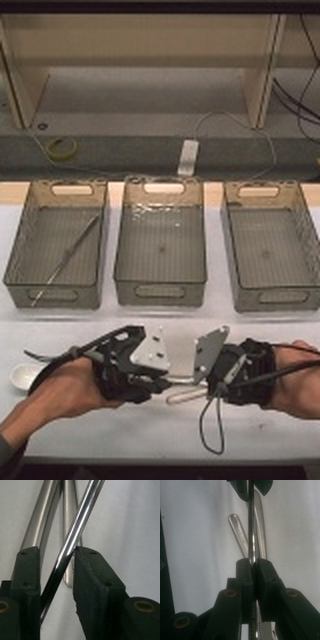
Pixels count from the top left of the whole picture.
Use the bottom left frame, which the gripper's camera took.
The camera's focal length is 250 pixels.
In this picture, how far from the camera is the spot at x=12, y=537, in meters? approximately 0.165m
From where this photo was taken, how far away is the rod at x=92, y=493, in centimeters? approximately 9.4cm
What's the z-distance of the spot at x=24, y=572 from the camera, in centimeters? approximately 8.4cm
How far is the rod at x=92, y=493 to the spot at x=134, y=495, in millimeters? approximately 95mm
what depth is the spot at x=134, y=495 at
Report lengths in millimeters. approximately 181mm
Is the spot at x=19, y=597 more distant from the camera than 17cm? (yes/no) no
